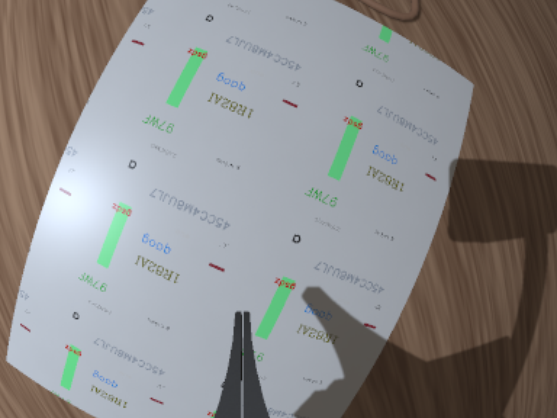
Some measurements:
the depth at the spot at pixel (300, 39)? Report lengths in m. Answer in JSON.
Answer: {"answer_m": 0.157}
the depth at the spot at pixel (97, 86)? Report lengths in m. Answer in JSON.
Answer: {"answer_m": 0.142}
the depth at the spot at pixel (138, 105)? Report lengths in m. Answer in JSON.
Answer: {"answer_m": 0.146}
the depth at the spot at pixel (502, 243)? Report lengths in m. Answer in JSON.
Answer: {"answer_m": 0.180}
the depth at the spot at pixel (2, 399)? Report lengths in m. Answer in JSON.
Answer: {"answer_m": 0.134}
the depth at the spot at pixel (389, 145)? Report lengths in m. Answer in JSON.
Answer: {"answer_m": 0.165}
